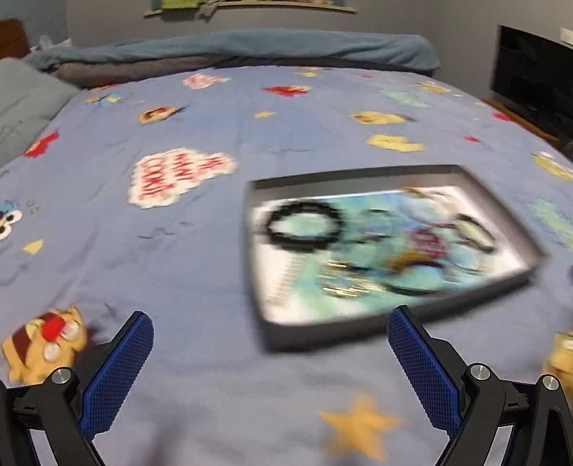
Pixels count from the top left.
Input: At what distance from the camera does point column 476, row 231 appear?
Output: Looks like 11.8 inches.
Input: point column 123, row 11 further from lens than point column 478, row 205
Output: yes
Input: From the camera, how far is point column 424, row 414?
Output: Looks like 6.3 inches.
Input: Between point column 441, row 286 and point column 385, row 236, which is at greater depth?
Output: Point column 385, row 236 is more distant.
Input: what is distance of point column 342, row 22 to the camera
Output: I'd say 74.4 inches.
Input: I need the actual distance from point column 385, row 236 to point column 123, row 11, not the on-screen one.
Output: My estimate is 94.3 inches.
